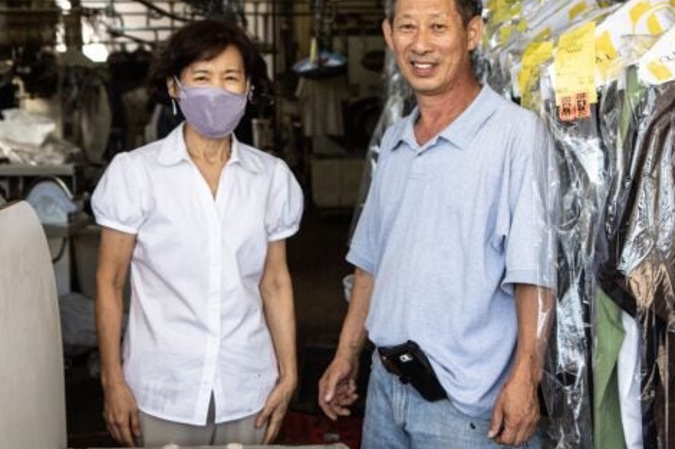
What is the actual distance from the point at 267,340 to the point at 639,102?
1030 mm

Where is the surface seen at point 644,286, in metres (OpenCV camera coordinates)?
(0.57, 0.11, 1.63)

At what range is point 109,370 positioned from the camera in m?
2.08

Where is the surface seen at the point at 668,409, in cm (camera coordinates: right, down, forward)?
(61, 34, 163)

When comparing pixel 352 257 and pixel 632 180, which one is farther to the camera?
pixel 352 257

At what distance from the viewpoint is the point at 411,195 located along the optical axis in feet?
6.16

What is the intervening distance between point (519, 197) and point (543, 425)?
549 millimetres

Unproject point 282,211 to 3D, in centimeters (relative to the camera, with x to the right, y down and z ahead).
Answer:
(-14, -3, 221)

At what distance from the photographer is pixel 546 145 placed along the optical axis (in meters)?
1.82

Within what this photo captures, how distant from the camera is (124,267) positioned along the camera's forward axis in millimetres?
2111

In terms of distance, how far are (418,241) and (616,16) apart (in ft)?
2.07

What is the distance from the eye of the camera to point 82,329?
504cm

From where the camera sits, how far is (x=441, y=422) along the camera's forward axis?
1820 millimetres

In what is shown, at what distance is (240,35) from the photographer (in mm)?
2091

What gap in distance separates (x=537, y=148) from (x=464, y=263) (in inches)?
11.0

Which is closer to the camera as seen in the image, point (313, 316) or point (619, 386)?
point (619, 386)

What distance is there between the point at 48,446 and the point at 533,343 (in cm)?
95

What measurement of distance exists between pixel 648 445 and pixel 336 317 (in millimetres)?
4441

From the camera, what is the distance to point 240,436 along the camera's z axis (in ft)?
6.96

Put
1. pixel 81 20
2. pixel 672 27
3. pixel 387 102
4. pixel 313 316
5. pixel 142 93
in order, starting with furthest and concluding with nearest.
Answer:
pixel 142 93 > pixel 81 20 > pixel 313 316 > pixel 387 102 > pixel 672 27

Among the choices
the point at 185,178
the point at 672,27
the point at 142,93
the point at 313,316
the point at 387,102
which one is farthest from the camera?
the point at 142,93

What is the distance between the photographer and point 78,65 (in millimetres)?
7963

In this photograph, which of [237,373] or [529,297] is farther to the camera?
[237,373]
